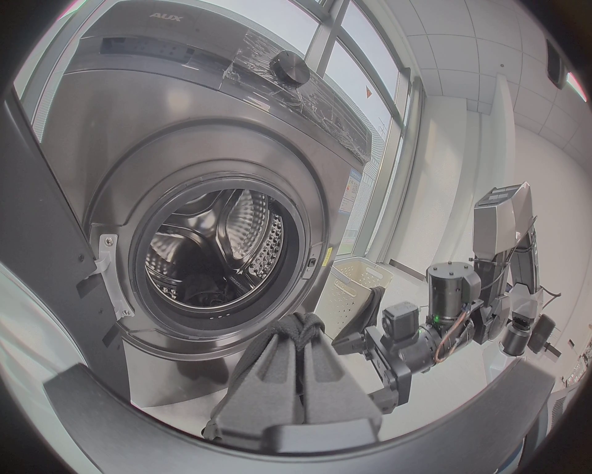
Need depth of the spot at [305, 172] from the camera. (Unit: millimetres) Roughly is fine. approximately 275mm
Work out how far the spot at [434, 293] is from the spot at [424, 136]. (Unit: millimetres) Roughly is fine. approximately 2806mm
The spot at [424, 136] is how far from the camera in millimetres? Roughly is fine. approximately 1712mm
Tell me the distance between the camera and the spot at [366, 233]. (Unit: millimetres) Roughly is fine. approximately 1998mm
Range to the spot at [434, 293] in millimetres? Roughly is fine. approximately 144mm
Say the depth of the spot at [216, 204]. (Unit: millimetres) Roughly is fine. approximately 457mm
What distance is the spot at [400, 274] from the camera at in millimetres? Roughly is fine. approximately 1944mm
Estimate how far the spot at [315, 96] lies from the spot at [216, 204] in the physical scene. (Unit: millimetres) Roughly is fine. approximately 391mm
